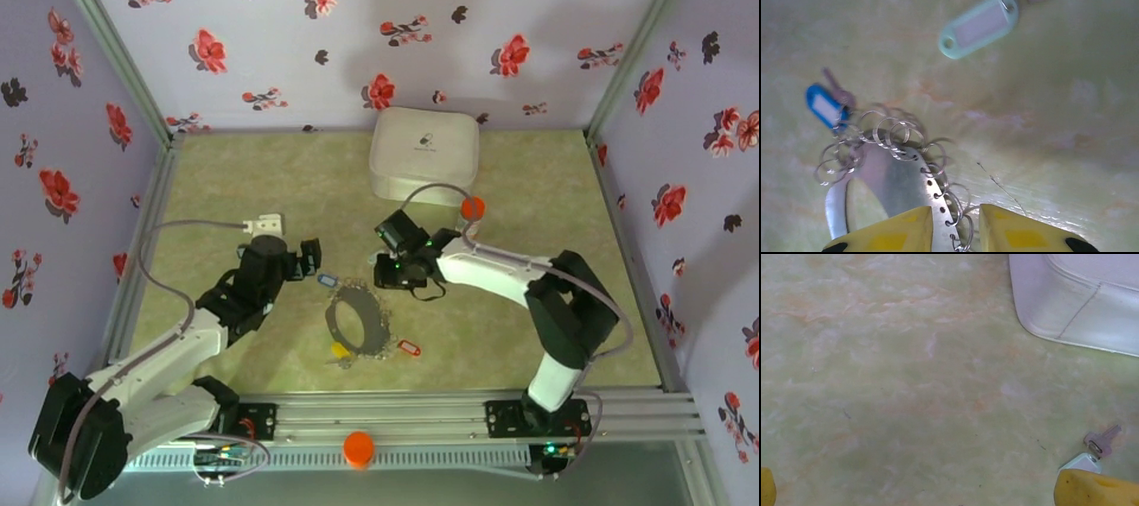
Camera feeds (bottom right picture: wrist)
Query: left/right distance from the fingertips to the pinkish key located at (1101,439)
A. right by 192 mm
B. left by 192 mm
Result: A
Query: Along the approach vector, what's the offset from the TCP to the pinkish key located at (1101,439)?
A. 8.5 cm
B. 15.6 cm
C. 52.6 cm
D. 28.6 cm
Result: B
